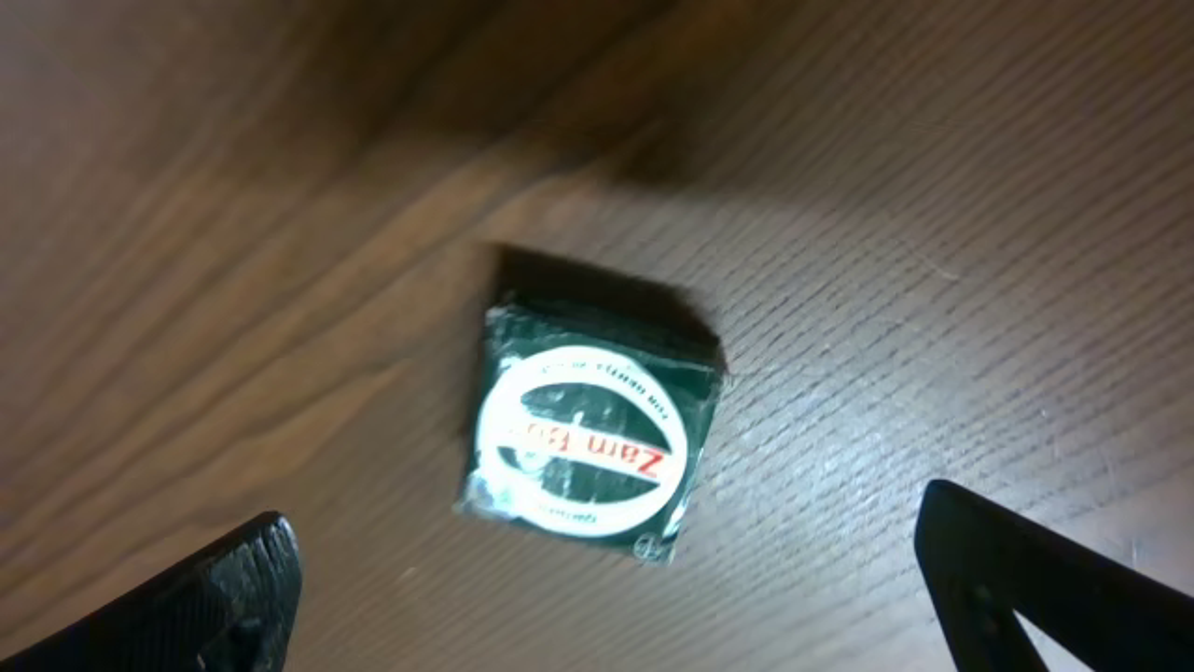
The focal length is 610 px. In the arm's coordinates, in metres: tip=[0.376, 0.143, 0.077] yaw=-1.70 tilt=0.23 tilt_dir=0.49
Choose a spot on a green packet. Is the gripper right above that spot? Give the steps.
Green packet: pixel (599, 385)
Spot straight below the gripper: (625, 409)
Error right in the picture: about -0.007 m
Error up in the picture: about 0.006 m
Picture right, in the arm's axes = (cos(yaw), sin(yaw)) = (cos(-1.70), sin(-1.70)) = (-0.129, -0.992)
Picture up, in the arm's axes = (-sin(yaw), cos(yaw)) = (0.992, -0.129)
Move = error right * picture right + error up * picture up = -0.007 * (-0.129, -0.992) + 0.006 * (0.992, -0.129) = (0.007, 0.006) m
Target = tip + move = (0.376, 0.143) + (0.007, 0.006) = (0.383, 0.149) m
Distance to move = sqrt(0.007^2 + 0.006^2) = 0.009 m
Lined up (within 0.02 m)? 0.009 < 0.02, so yes
